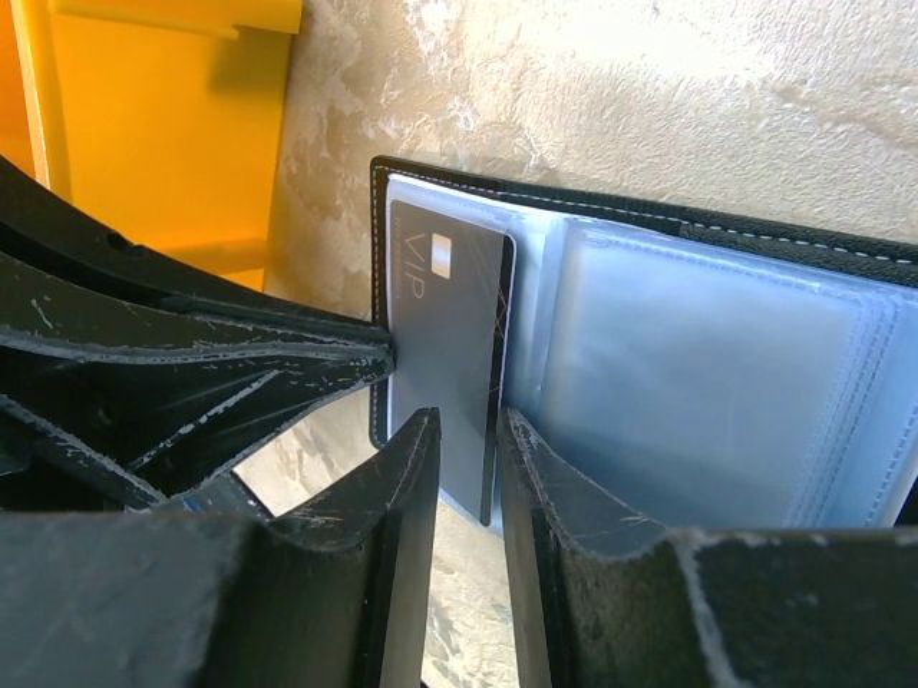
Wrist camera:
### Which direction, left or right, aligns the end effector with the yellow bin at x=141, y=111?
That's left.

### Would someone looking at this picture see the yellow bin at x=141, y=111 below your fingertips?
No.

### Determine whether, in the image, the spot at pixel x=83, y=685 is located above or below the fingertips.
The spot at pixel x=83, y=685 appears below the fingertips in the image.

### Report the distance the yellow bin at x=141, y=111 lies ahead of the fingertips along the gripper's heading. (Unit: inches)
Still 3.1 in.

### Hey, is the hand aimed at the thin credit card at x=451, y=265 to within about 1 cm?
no

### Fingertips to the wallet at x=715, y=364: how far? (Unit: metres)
I'd put it at 0.066 m.

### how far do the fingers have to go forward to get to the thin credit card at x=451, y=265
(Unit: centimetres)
3.2 cm from the fingertips.

